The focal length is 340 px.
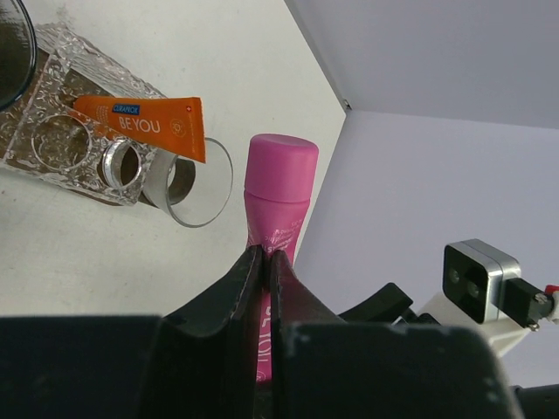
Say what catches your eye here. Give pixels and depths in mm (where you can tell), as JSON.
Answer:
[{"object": "pink tube", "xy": [280, 187], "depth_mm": 133}, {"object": "glass cup", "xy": [166, 179]}, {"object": "clear holder", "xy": [44, 140]}]

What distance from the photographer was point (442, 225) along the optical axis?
2.384ft

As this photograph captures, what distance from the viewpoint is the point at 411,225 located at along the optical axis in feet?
2.477

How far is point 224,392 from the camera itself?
0.060 m

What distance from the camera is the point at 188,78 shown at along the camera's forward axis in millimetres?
435

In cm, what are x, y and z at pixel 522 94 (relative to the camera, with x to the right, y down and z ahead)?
(44.4, -21.5, 61.5)

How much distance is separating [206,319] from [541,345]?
0.717 m

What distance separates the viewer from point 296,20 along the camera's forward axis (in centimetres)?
60.9

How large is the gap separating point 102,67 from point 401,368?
274 millimetres

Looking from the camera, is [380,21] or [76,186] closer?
[76,186]

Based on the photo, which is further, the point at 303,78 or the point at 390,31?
the point at 303,78

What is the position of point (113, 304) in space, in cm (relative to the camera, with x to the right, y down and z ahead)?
(-20.3, 11.2, 42.1)

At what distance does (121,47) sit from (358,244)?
0.615 m

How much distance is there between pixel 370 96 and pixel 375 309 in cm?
68.9

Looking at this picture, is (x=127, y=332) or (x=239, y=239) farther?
(x=239, y=239)

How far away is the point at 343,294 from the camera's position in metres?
0.779

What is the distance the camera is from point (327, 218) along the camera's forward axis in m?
0.848

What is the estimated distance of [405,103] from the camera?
0.787 meters
